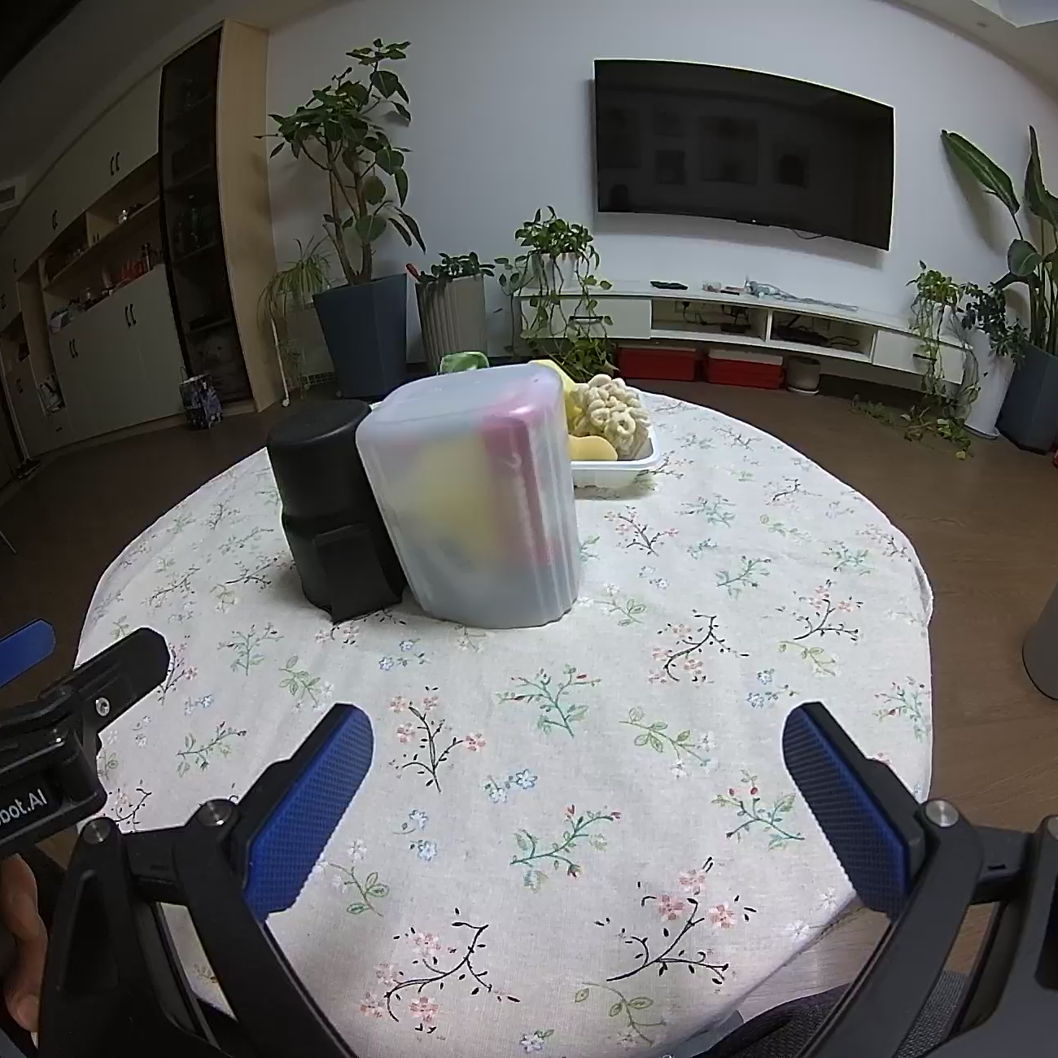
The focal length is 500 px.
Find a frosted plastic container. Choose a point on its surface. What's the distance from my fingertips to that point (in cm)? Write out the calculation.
Where the fingertips would meet: at (580, 702), depth: about 12.9 cm
Frosted plastic container: at (463, 456), depth: about 22.5 cm
Forward = object depth - fingertip depth = 22.5 - 12.9 = 9.6 cm
Right of the fingertips: about -5.3 cm
Down from the fingertips: about -8.7 cm
Total distance = sqrt(forward^2 + right^2 + down^2) = sqrt(9.6^2 + (-5.3)^2 + (-8.7)^2) = 14.0 cm
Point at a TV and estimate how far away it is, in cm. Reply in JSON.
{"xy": [784, 159], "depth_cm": 145.9}
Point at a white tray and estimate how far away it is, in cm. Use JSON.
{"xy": [590, 472], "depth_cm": 37.6}
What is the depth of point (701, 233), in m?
1.775
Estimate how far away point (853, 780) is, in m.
0.075
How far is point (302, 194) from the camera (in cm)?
169.0
